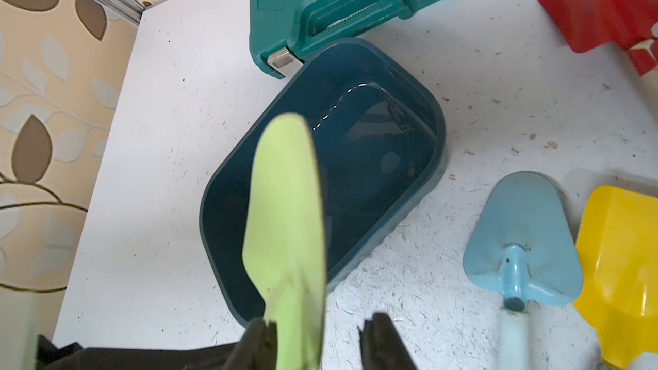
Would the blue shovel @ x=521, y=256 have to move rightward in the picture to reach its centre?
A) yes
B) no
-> B
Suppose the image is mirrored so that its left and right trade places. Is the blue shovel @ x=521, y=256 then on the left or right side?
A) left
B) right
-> A
